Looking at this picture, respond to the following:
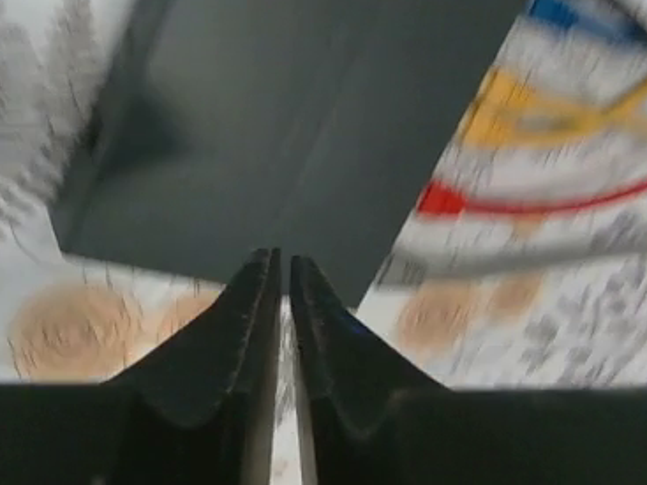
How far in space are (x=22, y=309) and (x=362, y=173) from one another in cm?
10.8

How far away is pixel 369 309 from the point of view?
0.272m

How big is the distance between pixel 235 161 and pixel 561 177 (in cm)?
16.0

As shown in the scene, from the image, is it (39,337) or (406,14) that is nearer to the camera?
(406,14)

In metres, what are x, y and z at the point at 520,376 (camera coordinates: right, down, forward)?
(0.096, 0.064, 0.347)

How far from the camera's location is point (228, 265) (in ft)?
0.665

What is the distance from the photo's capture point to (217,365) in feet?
0.282

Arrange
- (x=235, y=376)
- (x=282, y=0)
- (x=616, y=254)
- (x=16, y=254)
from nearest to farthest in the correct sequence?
(x=235, y=376), (x=282, y=0), (x=16, y=254), (x=616, y=254)

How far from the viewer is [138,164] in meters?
0.170

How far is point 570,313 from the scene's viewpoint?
0.339 metres

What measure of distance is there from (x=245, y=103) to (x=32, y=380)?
0.375 feet

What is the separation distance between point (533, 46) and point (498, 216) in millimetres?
69

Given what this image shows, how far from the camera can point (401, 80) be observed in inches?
7.60

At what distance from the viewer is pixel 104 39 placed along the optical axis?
173 mm

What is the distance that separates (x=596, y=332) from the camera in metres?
0.360

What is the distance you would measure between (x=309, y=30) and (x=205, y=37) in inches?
1.09

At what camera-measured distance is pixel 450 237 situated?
0.897ft

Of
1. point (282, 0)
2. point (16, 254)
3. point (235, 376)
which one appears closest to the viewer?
point (235, 376)

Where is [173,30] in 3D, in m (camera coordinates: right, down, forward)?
(-0.035, -0.049, 0.155)

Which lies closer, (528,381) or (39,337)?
(39,337)

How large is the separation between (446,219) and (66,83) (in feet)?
0.489

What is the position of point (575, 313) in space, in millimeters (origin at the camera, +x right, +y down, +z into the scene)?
(121, 33, 341)
